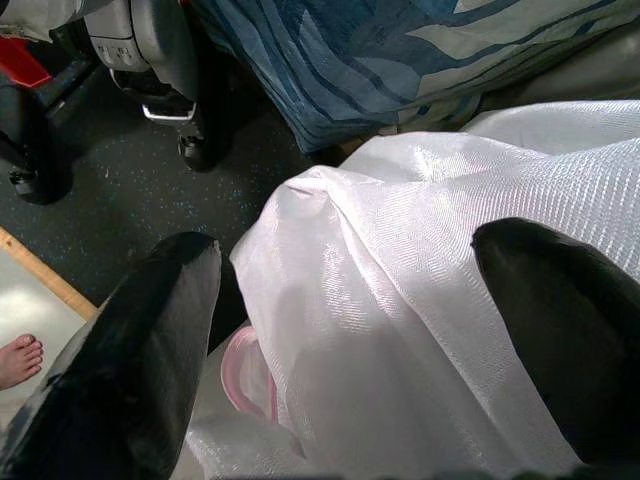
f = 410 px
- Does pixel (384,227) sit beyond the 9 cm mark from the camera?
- Yes
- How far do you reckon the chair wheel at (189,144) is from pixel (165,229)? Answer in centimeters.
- About 19.5 cm.
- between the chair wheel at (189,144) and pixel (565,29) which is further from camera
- the chair wheel at (189,144)
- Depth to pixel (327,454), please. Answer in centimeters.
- That's 14.4 cm.
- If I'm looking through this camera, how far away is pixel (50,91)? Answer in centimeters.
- 70.1 cm or so.
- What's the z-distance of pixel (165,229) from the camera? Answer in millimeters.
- 767 mm from the camera.
